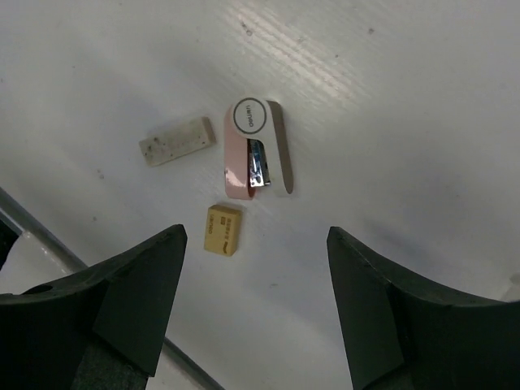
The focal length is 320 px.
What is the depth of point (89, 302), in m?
0.072
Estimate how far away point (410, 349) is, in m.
0.063
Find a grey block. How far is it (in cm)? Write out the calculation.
Location: (176, 140)
Opposite edges: (172, 127), (183, 155)
Size in the image = sqrt((183 - 172)^2 + (155 - 127)^2) = 30 px
Real size ≈ 2.1 cm
Depth = focal length * real size / size in the image = 320 * 2.1 / 30 = 22.4 cm
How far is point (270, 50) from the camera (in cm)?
20.1
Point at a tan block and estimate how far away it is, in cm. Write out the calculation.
Location: (223, 229)
Opposite edges: (219, 254), (226, 206)
Size in the image = sqrt((226 - 219)^2 + (254 - 206)^2) = 49 px
Real size ≈ 3.5 cm
Depth = focal length * real size / size in the image = 320 * 3.5 / 49 = 22.9 cm
